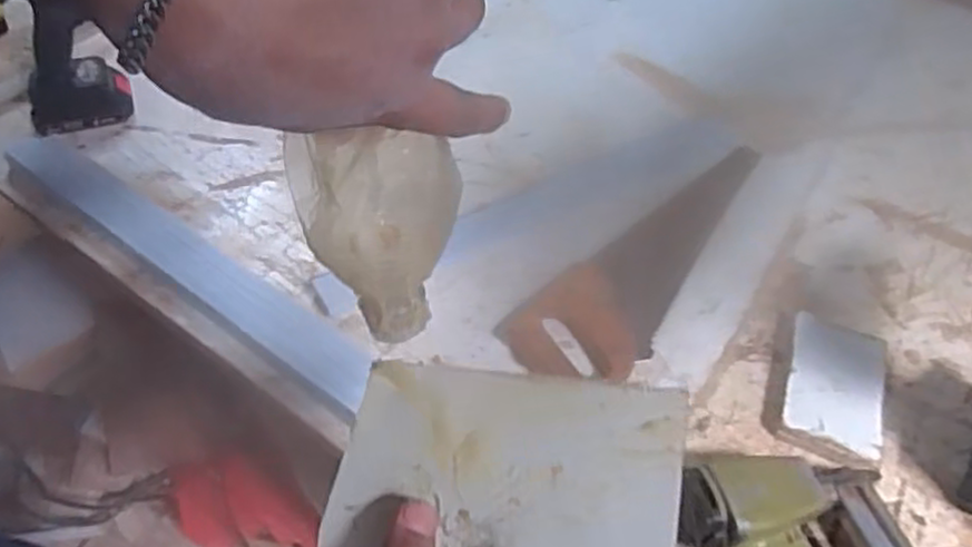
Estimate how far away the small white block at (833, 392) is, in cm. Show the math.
Edges: (826, 322), (826, 461)
Physical size ≈ 12.8 cm
Size in pixels = 461 - 322 = 139 px
Focal length ≈ 800 px
Distance from the camera = focal length * physical size / size in pixels = 800 * 12.8 / 139 = 73.7 cm
